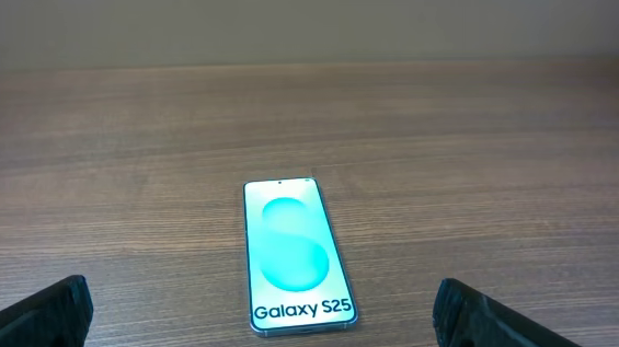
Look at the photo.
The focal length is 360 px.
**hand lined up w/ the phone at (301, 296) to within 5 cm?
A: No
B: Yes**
A: No

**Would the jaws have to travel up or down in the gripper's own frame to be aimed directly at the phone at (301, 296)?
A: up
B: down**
B: down

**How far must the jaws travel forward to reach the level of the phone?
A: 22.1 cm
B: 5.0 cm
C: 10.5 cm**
C: 10.5 cm

